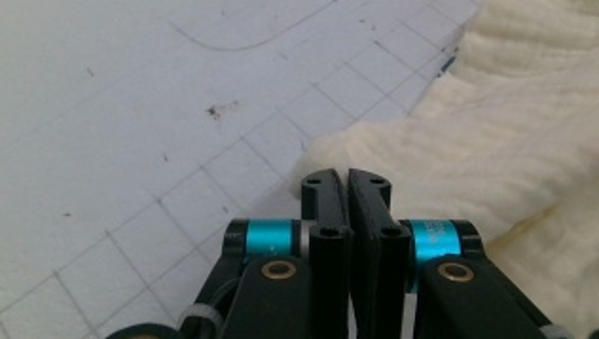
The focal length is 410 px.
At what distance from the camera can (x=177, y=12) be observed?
0.20 m

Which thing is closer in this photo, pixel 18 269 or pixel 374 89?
pixel 18 269

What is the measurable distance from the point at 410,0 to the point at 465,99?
0.216 feet

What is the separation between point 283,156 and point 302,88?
0.04 m

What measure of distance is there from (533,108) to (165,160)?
140 millimetres

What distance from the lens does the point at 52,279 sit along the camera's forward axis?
0.428 feet

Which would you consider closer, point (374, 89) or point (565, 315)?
point (565, 315)

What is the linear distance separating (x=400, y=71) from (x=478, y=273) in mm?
132

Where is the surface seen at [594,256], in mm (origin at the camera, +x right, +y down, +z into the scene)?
(84, 25, 115)

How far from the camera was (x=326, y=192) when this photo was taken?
9.5cm

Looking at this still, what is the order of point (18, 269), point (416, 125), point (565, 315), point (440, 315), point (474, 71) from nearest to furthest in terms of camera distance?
point (440, 315) < point (565, 315) < point (18, 269) < point (416, 125) < point (474, 71)

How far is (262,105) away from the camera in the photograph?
17.0 centimetres

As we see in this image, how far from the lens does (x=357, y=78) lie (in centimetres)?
18.0

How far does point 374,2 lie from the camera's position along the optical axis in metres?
0.21

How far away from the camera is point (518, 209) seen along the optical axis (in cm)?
11.3

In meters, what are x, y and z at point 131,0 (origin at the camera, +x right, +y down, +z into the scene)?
(-0.081, -0.081, 0.199)

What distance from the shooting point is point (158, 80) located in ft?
0.57

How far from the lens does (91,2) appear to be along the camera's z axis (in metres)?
0.20

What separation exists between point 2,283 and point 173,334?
10.5 centimetres

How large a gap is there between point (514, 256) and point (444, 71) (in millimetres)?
95

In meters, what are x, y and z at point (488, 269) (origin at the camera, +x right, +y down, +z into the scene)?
(0.034, 0.018, 0.072)

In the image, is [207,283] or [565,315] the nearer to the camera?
[207,283]

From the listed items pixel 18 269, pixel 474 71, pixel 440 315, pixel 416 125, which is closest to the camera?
pixel 440 315
